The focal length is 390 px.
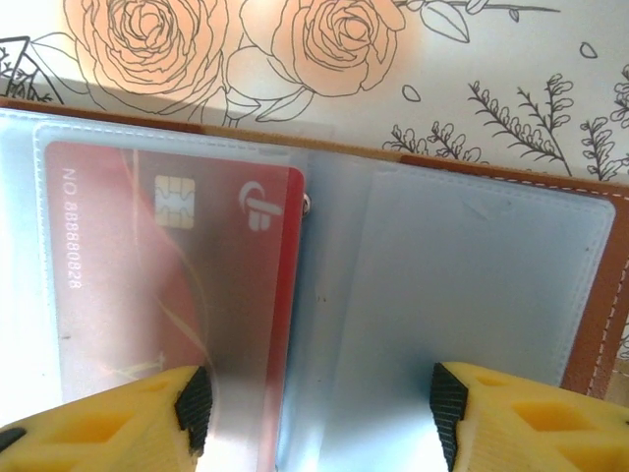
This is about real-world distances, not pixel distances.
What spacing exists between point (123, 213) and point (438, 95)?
0.073 metres

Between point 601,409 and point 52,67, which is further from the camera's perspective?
point 52,67

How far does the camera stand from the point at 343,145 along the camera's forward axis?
8.7 cm

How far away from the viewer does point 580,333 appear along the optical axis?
9.0 centimetres

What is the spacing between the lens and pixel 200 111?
3.45 inches

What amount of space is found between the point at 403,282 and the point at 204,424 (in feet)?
0.187

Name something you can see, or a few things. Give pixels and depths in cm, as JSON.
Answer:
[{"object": "small central rivet", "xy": [307, 202], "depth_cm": 8.4}, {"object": "floral tablecloth", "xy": [491, 59], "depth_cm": 8.2}, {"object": "open card holder", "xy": [472, 276], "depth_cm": 8.5}]

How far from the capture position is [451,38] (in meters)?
0.081

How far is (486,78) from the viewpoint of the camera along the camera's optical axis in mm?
83

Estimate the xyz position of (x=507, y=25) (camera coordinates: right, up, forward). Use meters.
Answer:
(0.040, 0.044, 0.080)

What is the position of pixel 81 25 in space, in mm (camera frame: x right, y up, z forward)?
(-53, 47, 85)

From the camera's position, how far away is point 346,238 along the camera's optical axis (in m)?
0.083

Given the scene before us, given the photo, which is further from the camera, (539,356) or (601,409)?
(539,356)

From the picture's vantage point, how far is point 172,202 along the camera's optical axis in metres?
0.081

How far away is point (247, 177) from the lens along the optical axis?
0.080m

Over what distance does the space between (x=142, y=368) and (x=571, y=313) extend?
10.1 cm
